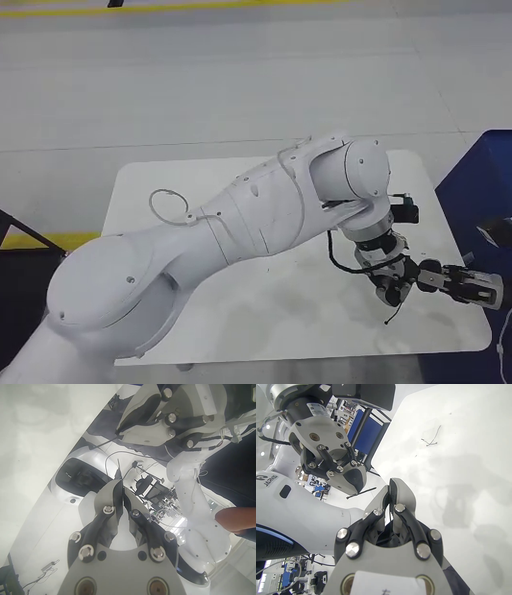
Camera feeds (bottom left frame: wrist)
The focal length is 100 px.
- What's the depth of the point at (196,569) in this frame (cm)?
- 26.4 centimetres.
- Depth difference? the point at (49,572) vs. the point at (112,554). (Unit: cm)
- 196.8 centimetres.
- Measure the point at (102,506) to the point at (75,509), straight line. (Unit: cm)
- 159.3 centimetres.
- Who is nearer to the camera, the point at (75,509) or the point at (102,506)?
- The point at (102,506).
